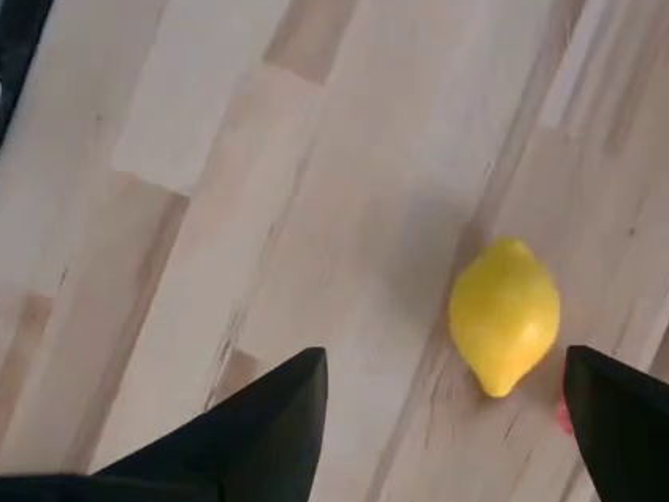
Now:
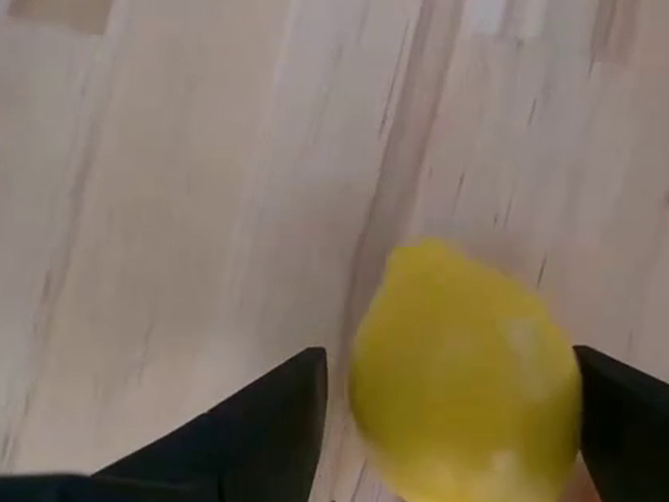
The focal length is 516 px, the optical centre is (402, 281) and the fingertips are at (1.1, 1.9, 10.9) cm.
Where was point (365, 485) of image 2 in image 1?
[450, 362]
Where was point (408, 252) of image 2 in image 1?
[499, 243]
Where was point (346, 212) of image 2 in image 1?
[461, 213]
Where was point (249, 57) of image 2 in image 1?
[413, 116]
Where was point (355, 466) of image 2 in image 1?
[446, 351]
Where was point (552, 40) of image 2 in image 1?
[585, 140]
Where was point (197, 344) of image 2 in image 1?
[365, 270]
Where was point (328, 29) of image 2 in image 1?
[463, 108]
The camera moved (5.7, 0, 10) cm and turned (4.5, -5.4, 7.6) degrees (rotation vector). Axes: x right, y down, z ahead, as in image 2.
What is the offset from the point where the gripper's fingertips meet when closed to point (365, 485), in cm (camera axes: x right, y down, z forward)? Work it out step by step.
Match in image 1: (450, 362)
Lens distortion: small
Without the rotation = (450, 362) rotated by (-4.5, 5.4, -7.6) degrees = (514, 395)
Disparity in x = 514 - 365 = 149 px
Pixels from centre = 514 - 402 = 112 px
Depth = (focal length × move right - pixels from centre × move ahead) / disparity = (516 × 5.7 - 112 × 10) / 149 = (2941.2 - 1120) / 149 = 1821.2 / 149 = 12.2 cm
Right of the camera = (x - centre x) × depth / focal length = (365 - 402) × 12.2 / 516 = -0.9 cm
Down from the camera = (y - centre y) × depth / focal length = (485 - 281) × 12.2 / 516 = 4.8 cm
Offset = (right, down, depth) - fingertips = (-0.9, 4.8, 12.2) - (1.1, 1.9, 10.9) = (-2.0, 2.9, 1.3) cm
Is that point where the fingertips would close? no
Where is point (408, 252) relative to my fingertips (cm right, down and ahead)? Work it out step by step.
Match in image 1: (499, 243)
Lens distortion: small
Without the rotation = (499, 243) rotated by (-4.5, 5.4, -7.6) degrees = (546, 267)
Disparity in x = 546 - 408 = 138 px
Pixels from centre = 546 - 402 = 144 px
Depth = (focal length × move right - pixels from centre × move ahead) / disparity = (516 × 5.7 - 144 × 10) / 138 = (2941.2 - 1440) / 138 = 1501.2 / 138 = 10.9 cm
Right of the camera = (x - centre x) × depth / focal length = (408 - 402) × 10.9 / 516 = 0.1 cm
Down from the camera = (y - centre y) × depth / focal length = (252 - 281) × 10.9 / 516 = -0.6 cm
Offset = (right, down, depth) - fingertips = (0.1, -0.6, 10.9) - (1.1, 1.9, 10.9) = (-1.0, -2.5, 0.0) cm
Is that point where the fingertips would close? no
